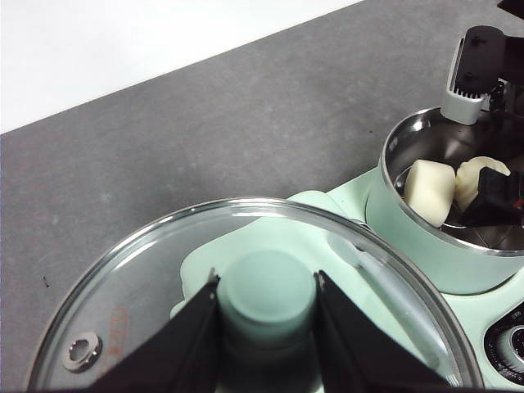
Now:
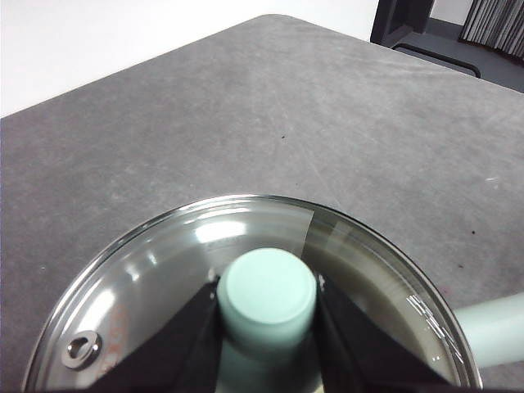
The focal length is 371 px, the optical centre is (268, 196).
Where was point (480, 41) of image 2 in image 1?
out of view
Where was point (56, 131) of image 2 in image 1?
[311, 48]
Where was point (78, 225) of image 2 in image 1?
[329, 112]
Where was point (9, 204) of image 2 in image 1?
[287, 92]
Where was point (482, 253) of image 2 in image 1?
out of view
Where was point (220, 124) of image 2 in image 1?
[428, 57]
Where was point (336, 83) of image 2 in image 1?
out of view
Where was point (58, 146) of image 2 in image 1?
[313, 59]
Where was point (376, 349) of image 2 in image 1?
on the gripper
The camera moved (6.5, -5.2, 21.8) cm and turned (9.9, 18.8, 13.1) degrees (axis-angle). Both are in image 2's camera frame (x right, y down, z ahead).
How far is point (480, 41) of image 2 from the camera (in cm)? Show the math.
Same point in image 1: out of view, so can't triangulate
Estimated depth ≈ 279.8 cm
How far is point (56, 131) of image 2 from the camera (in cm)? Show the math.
Same point in image 1: (311, 48)
Lens distortion: small
Without the rotation = (311, 48) rotated by (-9.9, -18.8, -13.1) degrees = (162, 123)
Disparity in x = 162 - 56 = 106 px
Pixels from centre = 162 - 268 = -106 px
Depth = (focal length · move right - pixels from centre · move ahead) / disparity = (371 · 6.5 - (-106) · 21.8) / 106 = (2411.5 - (-2310.8)) / 106 = 4722.3 / 106 = 44.6 cm
